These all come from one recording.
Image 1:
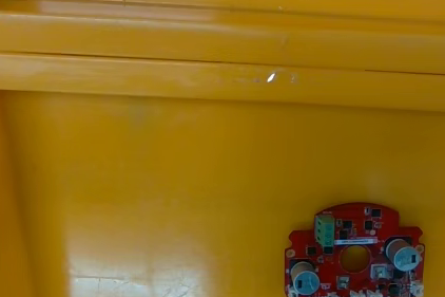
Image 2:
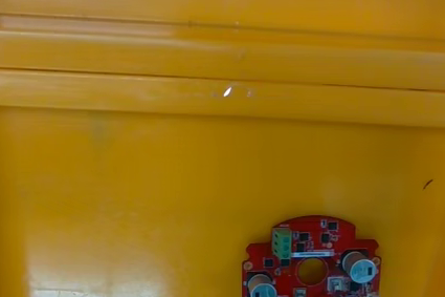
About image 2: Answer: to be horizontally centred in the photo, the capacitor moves left.
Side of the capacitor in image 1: right.
